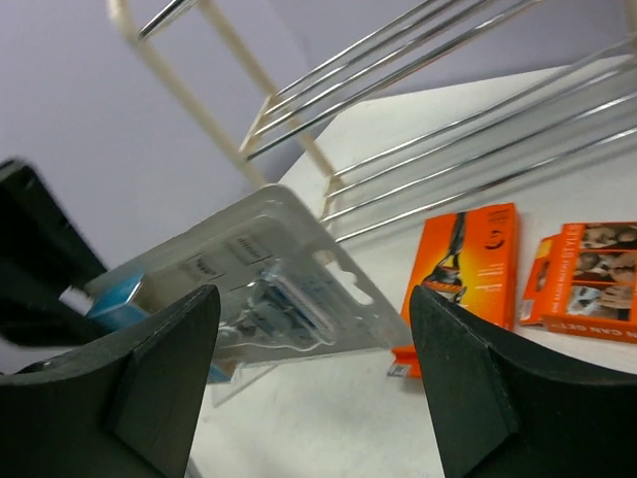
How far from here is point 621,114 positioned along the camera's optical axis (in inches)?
17.51

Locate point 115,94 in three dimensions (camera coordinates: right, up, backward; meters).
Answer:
(-0.358, 0.256, -0.705)

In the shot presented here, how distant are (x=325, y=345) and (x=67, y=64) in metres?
0.701

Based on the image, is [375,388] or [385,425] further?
[375,388]

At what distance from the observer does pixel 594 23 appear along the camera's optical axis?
511 millimetres

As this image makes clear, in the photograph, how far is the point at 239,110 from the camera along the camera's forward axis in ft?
2.771

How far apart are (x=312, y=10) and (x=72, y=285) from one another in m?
0.725

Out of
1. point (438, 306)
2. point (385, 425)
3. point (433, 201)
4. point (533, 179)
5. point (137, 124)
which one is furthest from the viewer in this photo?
point (137, 124)

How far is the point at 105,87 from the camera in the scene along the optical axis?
27.29 inches

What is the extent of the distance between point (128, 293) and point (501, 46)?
63.6cm

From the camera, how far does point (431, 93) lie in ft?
2.429

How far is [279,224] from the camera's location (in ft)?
0.561

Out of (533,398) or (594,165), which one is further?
(594,165)

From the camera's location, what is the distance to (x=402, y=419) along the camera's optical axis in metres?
0.352

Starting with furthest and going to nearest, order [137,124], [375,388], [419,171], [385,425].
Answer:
[137,124]
[419,171]
[375,388]
[385,425]

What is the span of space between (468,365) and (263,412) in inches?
16.03

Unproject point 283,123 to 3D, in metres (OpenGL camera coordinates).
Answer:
(-0.043, 0.144, -0.501)

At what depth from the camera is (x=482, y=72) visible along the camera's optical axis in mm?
669

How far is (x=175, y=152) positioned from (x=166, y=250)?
0.633m

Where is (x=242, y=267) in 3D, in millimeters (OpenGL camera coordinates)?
(-36, -13, -193)

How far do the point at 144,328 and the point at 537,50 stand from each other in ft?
2.205

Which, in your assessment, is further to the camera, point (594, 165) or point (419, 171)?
point (419, 171)

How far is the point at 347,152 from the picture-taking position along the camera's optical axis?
77.3 centimetres
